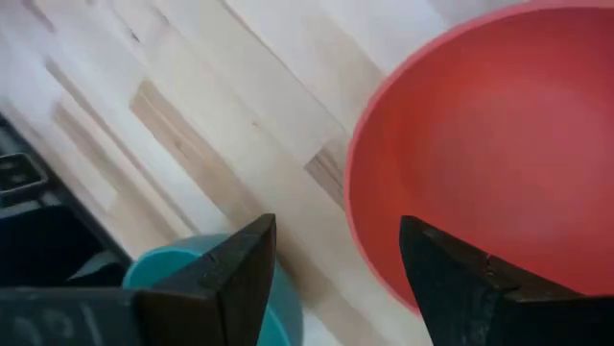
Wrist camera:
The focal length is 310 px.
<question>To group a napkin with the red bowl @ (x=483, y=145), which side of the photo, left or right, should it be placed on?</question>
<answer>Right.</answer>
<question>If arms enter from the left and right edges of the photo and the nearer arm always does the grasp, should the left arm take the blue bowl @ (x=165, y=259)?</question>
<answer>Yes.</answer>
